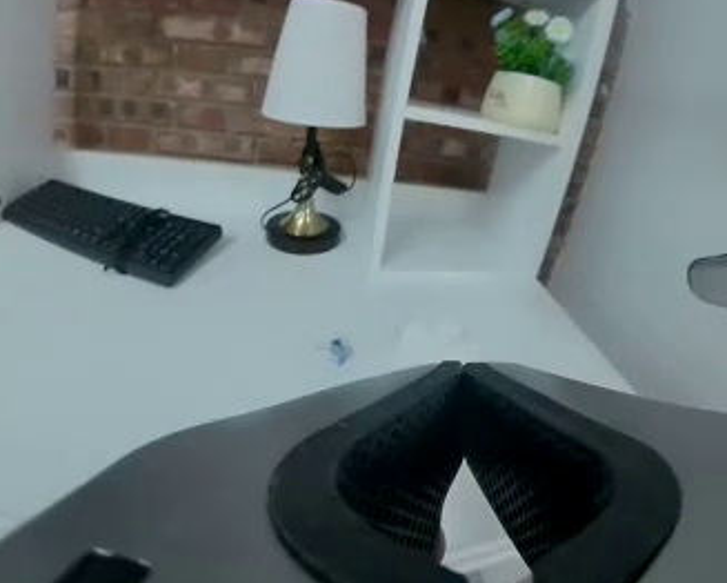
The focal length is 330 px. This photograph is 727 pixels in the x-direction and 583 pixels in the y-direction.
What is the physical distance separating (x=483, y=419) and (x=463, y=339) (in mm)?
340

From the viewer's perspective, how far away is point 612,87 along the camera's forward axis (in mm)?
601

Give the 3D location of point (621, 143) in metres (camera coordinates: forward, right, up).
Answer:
(0.616, 0.632, 0.345)

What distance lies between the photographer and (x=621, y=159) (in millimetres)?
625

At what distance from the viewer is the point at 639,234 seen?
0.608 m

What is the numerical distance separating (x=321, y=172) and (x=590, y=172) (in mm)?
728

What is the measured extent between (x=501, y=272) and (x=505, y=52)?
359 mm

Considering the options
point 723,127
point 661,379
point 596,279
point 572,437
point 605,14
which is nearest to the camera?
point 572,437

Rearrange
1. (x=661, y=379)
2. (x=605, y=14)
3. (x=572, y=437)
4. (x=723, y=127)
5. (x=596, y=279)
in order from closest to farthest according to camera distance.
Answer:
(x=572, y=437), (x=605, y=14), (x=723, y=127), (x=661, y=379), (x=596, y=279)

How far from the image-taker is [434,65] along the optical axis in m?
0.588

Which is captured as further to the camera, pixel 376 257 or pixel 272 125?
pixel 272 125

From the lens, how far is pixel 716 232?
0.412 m

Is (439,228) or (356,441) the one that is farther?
(439,228)

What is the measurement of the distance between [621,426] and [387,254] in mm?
507

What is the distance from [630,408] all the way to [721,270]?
4.50 inches

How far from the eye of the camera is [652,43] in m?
0.447

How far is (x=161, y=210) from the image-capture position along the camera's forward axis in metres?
0.530

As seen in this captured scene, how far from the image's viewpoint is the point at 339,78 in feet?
1.327

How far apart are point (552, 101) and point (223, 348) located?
535 mm

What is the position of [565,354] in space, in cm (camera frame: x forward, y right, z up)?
(40.3, 25.9, -9.7)

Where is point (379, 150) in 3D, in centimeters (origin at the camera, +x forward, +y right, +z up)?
(50.3, 1.8, 22.0)

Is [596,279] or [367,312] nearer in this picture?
[367,312]

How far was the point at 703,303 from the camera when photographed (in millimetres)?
462
